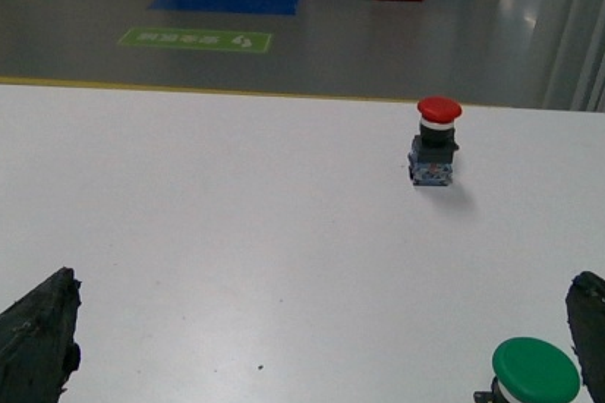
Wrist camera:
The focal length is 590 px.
With y measured upward from the image's bottom edge, which of the green button at (538, 375) or the red button at (437, 109) comes first when sorting by y ascending? The green button
If y grows downward from the top of the photo, does the green button at (538, 375) have a smaller y than the red button at (437, 109)? No
Suppose a depth-based mist overlay is applied to the picture. Which of the green button at (538, 375) or the red button at (437, 109) would be hidden less by the mist? The green button
If a grayscale depth render shows close things white and distant things black, which would be blacker, the green button at (538, 375) or the red button at (437, 109)? The red button
